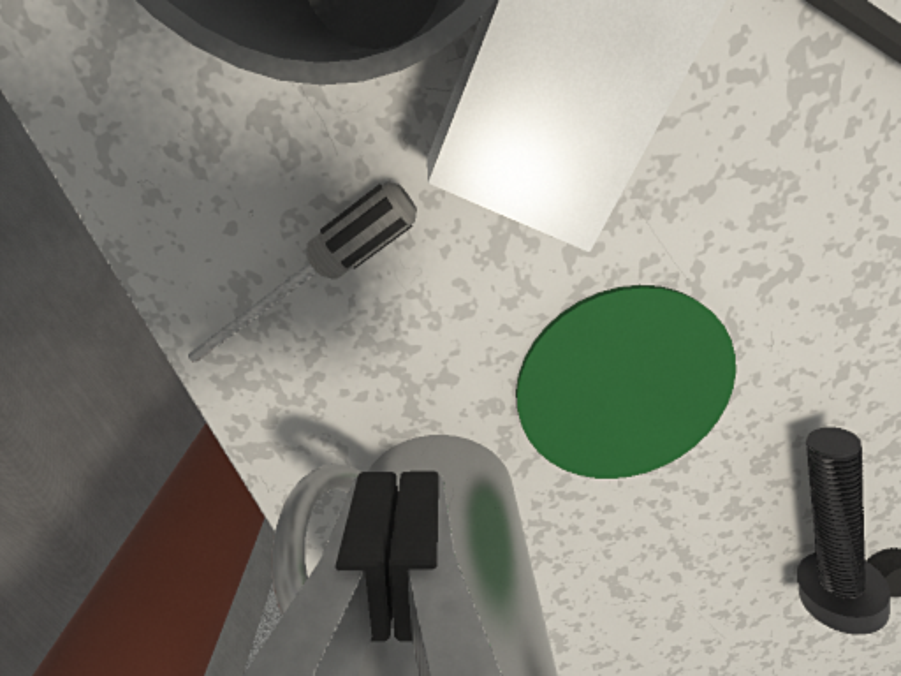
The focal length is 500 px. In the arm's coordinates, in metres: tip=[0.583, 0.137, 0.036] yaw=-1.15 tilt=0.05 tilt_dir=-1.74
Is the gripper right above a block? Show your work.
Block: pixel (564, 106)
Going straight down, the gripper lands at: (412, 298)
Error right in the image ≈ 0.040 m
Error up in the image ≈ 0.071 m
Image right, in the arm's axes = (cos(yaw), sin(yaw)) = (cos(-1.15), sin(-1.15)) = (0.408, -0.913)
Image up, in the arm's axes = (-sin(yaw), cos(yaw)) = (0.913, 0.408)
Move = error right · image right + error up · image up = 0.040 · (0.408, -0.913) + 0.071 · (0.913, 0.408) = (0.081, -0.008) m
New position = tip + move = (0.583, 0.137) + (0.081, -0.008) = (0.664, 0.129) m
Length of the move = √(0.081² + (-0.008)²) = 0.081 m
Lined up (within 0.02 m)? 0.081 ≥ 0.02, so no
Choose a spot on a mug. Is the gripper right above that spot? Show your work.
Mug: pixel (477, 550)
Going straight down, the gripper lands at: (412, 298)
Error right in the image ≈ 0.021 m
Error up in the image ≈ -0.068 m
Image right, in the arm's axes = (cos(yaw), sin(yaw)) = (cos(-1.15), sin(-1.15)) = (0.408, -0.913)
Image up, in the arm's axes = (-sin(yaw), cos(yaw)) = (0.913, 0.408)
Move = error right · image right + error up · image up = 0.021 · (0.408, -0.913) + (-0.068) · (0.913, 0.408) = (-0.054, -0.047) m
New position = tip + move = (0.583, 0.137) + (-0.054, -0.047) = (0.529, 0.090) m
Length of the move = √((-0.054)² + (-0.047)²) = 0.072 m
Lined up (within 0.02 m)? 0.072 ≥ 0.02, so no
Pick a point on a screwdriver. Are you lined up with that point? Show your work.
Screwdriver: pixel (335, 250)
Going straight down, the gripper lands at: (412, 298)
Error right in the image ≈ -0.026 m
Error up in the image ≈ 0.025 m
Image right, in the arm's axes = (cos(yaw), sin(yaw)) = (cos(-1.15), sin(-1.15)) = (0.408, -0.913)
Image up, in the arm's axes = (-sin(yaw), cos(yaw)) = (0.913, 0.408)
Move = error right · image right + error up · image up = -0.026 · (0.408, -0.913) + 0.025 · (0.913, 0.408) = (0.012, 0.034) m
New position = tip + move = (0.583, 0.137) + (0.012, 0.034) = (0.595, 0.171) m
Length of the move = √(0.012² + 0.034²) = 0.036 m
Lined up (within 0.02 m)? 0.036 ≥ 0.02, so no
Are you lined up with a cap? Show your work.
Cap: pixel (889, 567)
Going straight down, the gripper lands at: (412, 298)
Error right in the image ≈ 0.248 m
Error up in the image ≈ -0.157 m
Image right, in the arm's axes = (cos(yaw), sin(yaw)) = (cos(-1.15), sin(-1.15)) = (0.408, -0.913)
Image up, in the arm's axes = (-sin(yaw), cos(yaw)) = (0.913, 0.408)
Move = error right · image right + error up · image up = 0.248 · (0.408, -0.913) + (-0.157) · (0.913, 0.408) = (-0.042, -0.290) m
New position = tip + move = (0.583, 0.137) + (-0.042, -0.290) = (0.541, -0.153) m
Length of the move = √((-0.042)² + (-0.290)²) = 0.293 m
Lined up (within 0.02 m)? 0.293 ≥ 0.02, so no
